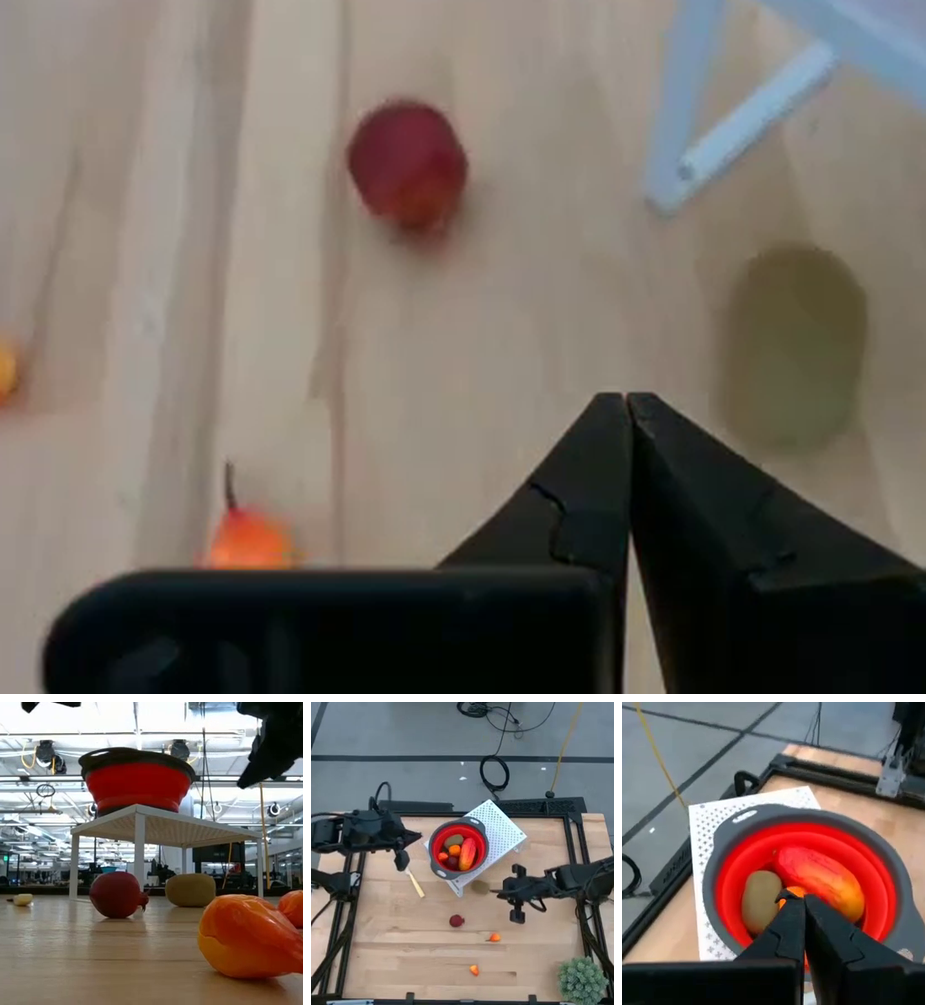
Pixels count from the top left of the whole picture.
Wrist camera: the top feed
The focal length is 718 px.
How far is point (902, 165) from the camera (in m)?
0.30
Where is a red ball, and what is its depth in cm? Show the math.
Location: (407, 160)
Opposite edges: (384, 219), (432, 107)
Span in the image = sqrt((432 - 384)**2 + (219 - 107)**2) = 122 px
Physical span ~ 4.6 cm
Depth = focal length * physical span / span in the image = 718 * 4.6 / 122 = 27.1 cm
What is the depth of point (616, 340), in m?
0.27
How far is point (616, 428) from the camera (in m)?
0.09
